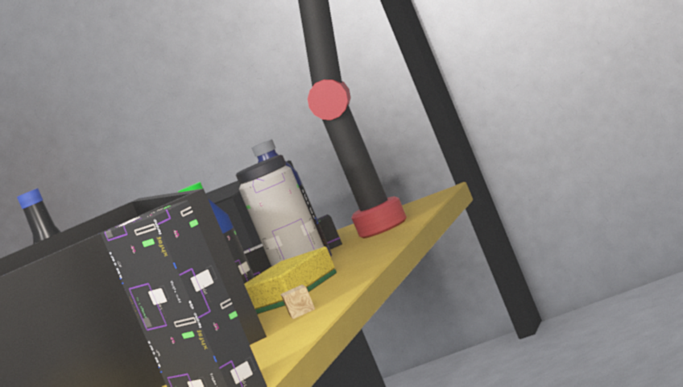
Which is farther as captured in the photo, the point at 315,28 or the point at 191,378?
the point at 315,28

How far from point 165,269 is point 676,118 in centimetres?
335.3

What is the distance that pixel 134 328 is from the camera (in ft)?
5.244

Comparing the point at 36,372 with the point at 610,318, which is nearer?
the point at 36,372

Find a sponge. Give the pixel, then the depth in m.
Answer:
[289,277], 1.802 m

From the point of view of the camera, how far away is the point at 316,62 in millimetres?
2063

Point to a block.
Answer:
(297,301)

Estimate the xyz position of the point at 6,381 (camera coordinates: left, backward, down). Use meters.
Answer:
(0.335, -1.559, 0.188)

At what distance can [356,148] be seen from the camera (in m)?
2.075

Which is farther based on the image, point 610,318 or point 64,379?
point 610,318

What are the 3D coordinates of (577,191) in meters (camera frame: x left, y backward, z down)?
(-0.693, -4.590, -0.006)

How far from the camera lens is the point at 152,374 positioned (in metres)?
1.602

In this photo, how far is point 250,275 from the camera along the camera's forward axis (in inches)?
74.51

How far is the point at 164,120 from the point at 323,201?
0.551 m

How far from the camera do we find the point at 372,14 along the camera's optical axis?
461.3 cm

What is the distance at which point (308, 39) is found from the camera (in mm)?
2063

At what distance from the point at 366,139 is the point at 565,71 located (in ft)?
2.053

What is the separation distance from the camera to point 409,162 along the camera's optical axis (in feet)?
15.323

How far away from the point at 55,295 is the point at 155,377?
0.435 ft
